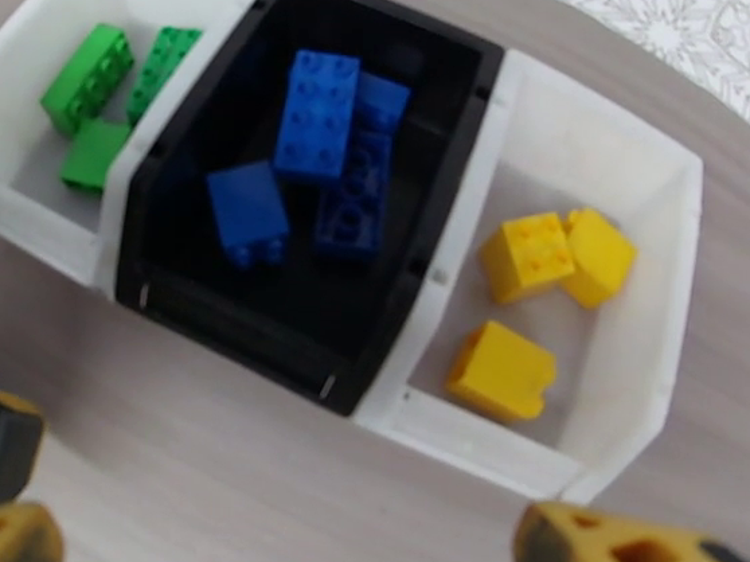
Prompt: Is the blue brick @ (243, 192) within 30 cm of the gripper's fingertips in a straight line?
Response: yes

Prompt: From the viewpoint of the camera, is the yellow lego @ (524, 257) to the right or left of the green lego @ (102, 62)?
Response: right

Prompt: The yellow lego @ (524, 257) won't move. To reach it, does the green lego @ (102, 62) go up or down in the image?
Response: down

